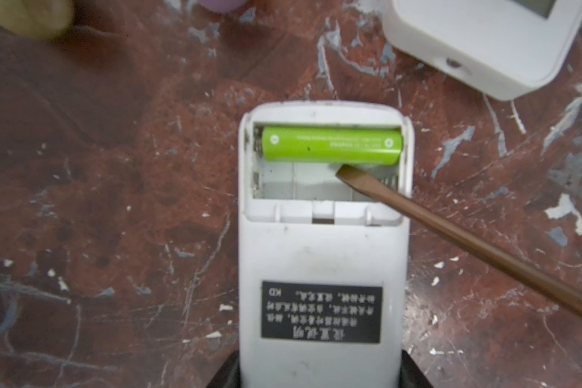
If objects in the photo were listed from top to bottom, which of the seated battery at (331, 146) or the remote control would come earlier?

the seated battery

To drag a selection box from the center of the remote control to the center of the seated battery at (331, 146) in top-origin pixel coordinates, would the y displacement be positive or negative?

negative

